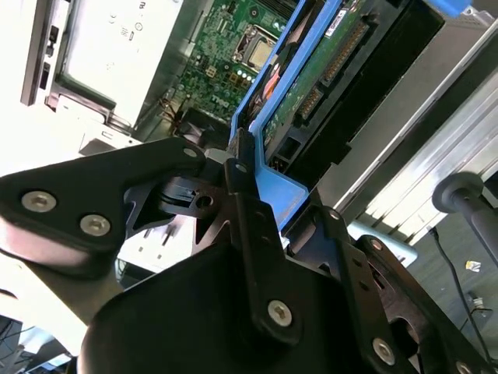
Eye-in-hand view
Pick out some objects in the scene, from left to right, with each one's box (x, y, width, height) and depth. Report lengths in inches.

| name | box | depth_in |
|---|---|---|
| green circuit board | [172, 0, 114, 123] | 15.7 |
| green circuit board | [263, 0, 105, 148] | 4.7 |

